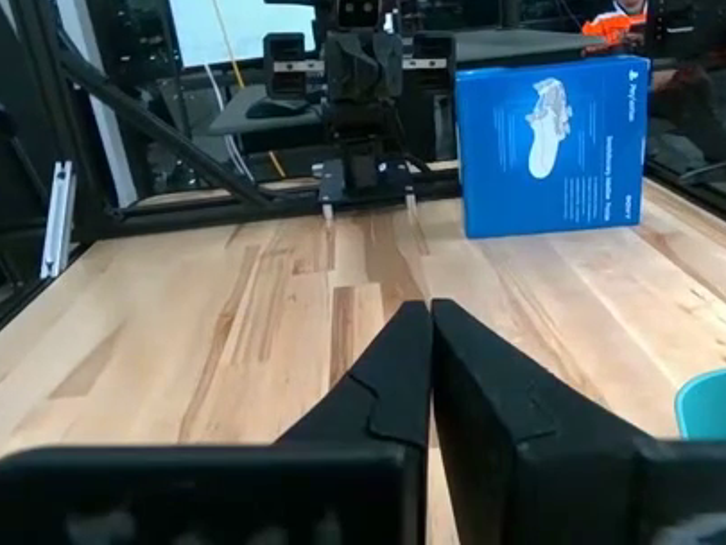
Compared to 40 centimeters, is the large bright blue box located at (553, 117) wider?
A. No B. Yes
A.
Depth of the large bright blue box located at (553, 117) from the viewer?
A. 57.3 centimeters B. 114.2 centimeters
A.
